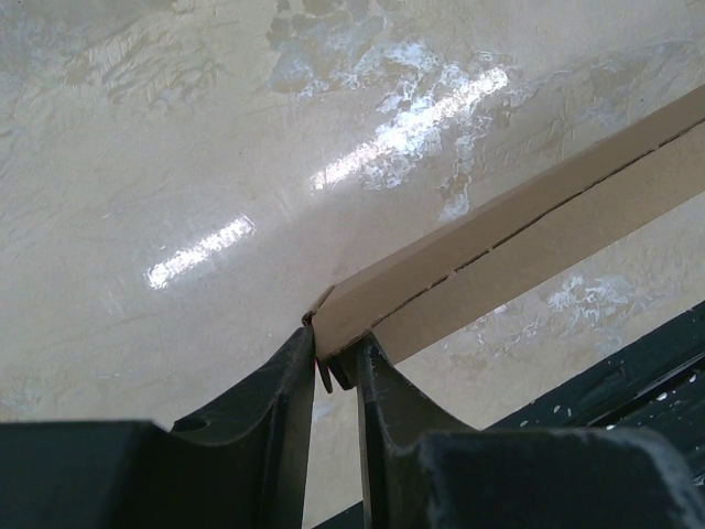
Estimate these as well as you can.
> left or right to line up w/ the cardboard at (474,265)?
Right
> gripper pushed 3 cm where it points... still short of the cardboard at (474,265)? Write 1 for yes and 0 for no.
0
